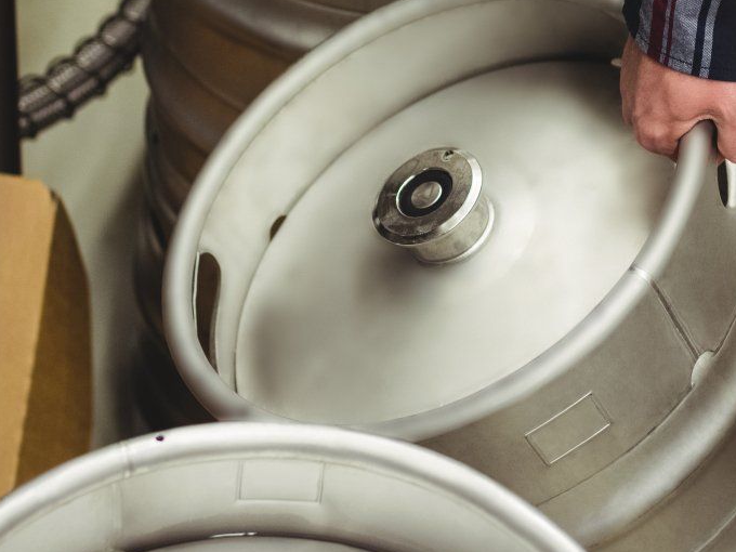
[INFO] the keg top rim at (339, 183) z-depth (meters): 1.4
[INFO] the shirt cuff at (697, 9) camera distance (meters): 1.3
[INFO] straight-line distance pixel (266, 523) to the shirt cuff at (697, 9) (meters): 0.5
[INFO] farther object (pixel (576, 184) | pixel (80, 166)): pixel (80, 166)
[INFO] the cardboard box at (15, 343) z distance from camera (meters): 1.4
